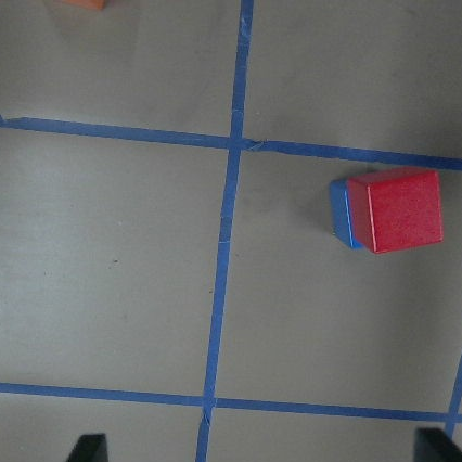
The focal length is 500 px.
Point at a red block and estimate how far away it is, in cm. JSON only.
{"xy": [395, 203], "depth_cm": 33.9}
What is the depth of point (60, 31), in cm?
39.4
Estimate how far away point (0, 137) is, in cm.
41.1
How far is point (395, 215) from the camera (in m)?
0.341
